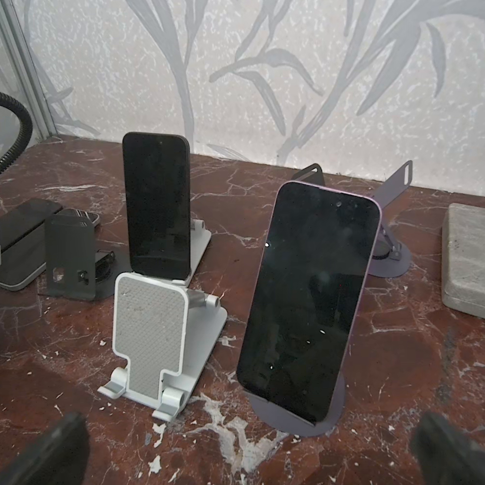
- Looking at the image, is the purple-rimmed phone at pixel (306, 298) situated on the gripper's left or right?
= right
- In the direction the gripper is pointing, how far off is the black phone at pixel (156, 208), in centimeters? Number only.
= 26.2
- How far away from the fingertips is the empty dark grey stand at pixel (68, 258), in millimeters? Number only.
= 318
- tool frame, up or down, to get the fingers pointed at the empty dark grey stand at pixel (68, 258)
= down
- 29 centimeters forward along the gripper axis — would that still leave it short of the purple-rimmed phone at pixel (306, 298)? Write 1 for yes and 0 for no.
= 0
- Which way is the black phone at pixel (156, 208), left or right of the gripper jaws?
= left
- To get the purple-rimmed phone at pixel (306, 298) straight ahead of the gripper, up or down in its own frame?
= down
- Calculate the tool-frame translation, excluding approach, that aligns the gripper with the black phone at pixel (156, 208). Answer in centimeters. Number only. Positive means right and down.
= [-10.1, 4.1]
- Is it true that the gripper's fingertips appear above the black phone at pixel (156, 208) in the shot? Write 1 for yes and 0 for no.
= 0
